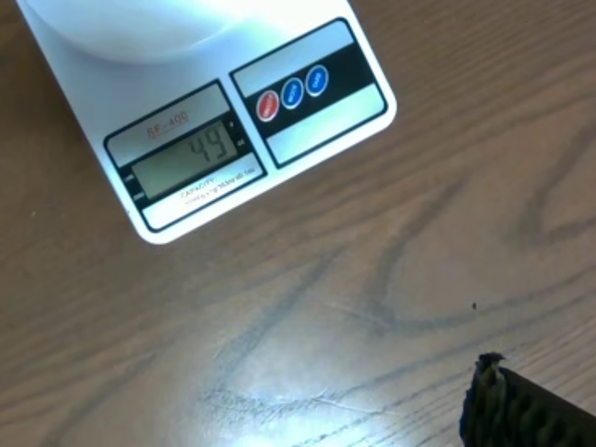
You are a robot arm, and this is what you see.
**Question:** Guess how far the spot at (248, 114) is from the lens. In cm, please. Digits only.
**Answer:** 26.8

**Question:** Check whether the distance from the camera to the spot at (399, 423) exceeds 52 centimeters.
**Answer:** No.

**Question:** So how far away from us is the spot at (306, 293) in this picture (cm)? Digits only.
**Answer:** 28.8

